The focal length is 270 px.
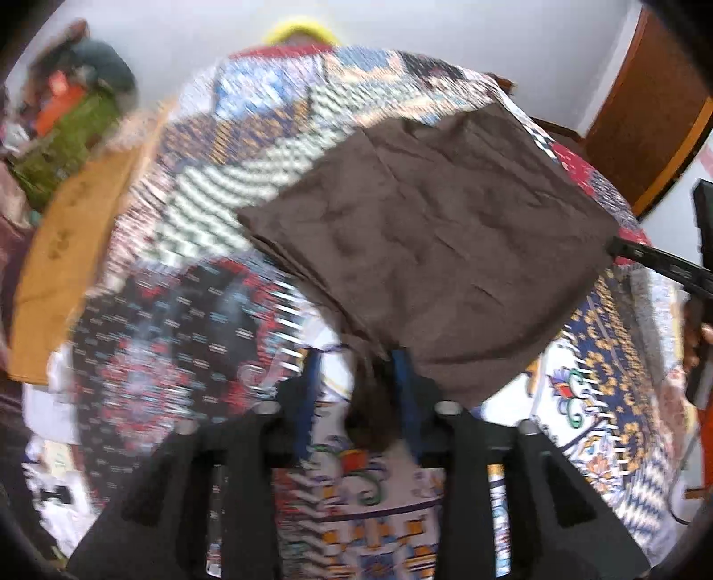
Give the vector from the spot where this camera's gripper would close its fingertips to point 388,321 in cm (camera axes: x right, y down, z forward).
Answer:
(1.8, -1.5, 2.6)

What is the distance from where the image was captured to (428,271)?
17.5cm

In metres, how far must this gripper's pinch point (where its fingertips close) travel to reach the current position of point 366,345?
0.023

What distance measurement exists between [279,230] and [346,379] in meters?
0.121

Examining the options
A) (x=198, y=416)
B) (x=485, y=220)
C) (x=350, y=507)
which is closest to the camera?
(x=350, y=507)

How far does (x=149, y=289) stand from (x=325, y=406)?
193 millimetres

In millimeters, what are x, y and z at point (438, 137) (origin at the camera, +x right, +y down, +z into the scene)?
(84, -156, 243)

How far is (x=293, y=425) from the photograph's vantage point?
73 millimetres

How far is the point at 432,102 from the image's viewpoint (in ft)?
1.043

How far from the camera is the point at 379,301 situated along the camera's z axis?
0.164 m

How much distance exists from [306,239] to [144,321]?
0.526ft

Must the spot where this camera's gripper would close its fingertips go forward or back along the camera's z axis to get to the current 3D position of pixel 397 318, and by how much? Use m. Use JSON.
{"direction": "forward", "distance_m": 0.027}

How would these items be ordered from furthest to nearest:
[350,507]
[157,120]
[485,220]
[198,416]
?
[157,120], [485,220], [198,416], [350,507]

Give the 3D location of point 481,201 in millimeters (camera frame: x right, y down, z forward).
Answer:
(104, -73, 206)

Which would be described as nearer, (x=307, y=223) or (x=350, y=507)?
(x=350, y=507)

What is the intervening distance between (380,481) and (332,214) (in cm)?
18.1

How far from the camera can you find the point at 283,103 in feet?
1.234

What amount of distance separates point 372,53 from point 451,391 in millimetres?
667

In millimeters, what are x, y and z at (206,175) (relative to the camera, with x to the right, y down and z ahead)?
(-214, -160, 323)

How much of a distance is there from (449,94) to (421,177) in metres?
0.395

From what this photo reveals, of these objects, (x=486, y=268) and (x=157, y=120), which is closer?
(x=486, y=268)

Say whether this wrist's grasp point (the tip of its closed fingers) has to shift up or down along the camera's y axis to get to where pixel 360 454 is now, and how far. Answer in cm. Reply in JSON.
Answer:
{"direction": "down", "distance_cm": 5.4}

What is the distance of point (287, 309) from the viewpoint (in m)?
0.184

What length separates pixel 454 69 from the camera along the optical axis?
45.9 cm

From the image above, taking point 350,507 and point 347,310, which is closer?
point 350,507

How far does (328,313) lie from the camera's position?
17.8cm

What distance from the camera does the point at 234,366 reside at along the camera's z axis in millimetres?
169
